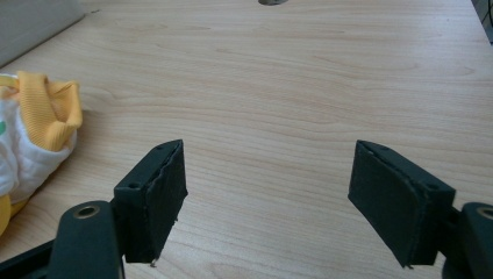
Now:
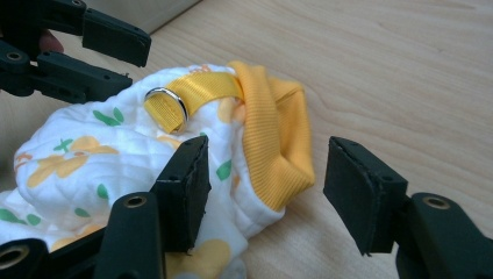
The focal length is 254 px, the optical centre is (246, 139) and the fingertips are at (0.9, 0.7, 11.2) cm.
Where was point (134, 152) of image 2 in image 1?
out of view
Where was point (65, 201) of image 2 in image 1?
out of view
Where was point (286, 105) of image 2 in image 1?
[65, 94]
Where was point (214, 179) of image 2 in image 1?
out of view
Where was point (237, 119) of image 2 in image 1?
[13, 100]
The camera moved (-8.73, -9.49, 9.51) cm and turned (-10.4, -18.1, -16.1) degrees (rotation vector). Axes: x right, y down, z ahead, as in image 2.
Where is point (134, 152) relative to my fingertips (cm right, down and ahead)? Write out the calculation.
Match in image 1: out of view, so can't triangulate
Depth ≈ 9.3 cm
Right of the camera = (x - centre x) · depth / focal length = (134 - 246) · 9.3 / 254 = -4.1 cm
Down from the camera = (y - centre y) · depth / focal length = (152 - 139) · 9.3 / 254 = 0.5 cm
Offset = (right, down, depth) - fingertips = (-4.1, 0.5, 9.3) - (0.9, 0.7, 11.2) = (-5.0, -0.2, -1.9) cm
Would closing now pinch that exact spot? no
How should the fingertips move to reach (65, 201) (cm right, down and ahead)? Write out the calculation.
Match in image 1: out of view, so can't triangulate
Depth ≈ 8.2 cm
Right of the camera = (x - centre x) · depth / focal length = (65 - 246) · 8.2 / 254 = -5.8 cm
Down from the camera = (y - centre y) · depth / focal length = (201 - 139) · 8.2 / 254 = 2.0 cm
Offset = (right, down, depth) - fingertips = (-5.8, 2.0, 8.2) - (0.9, 0.7, 11.2) = (-6.7, 1.3, -3.0) cm
Would closing now pinch that exact spot? no
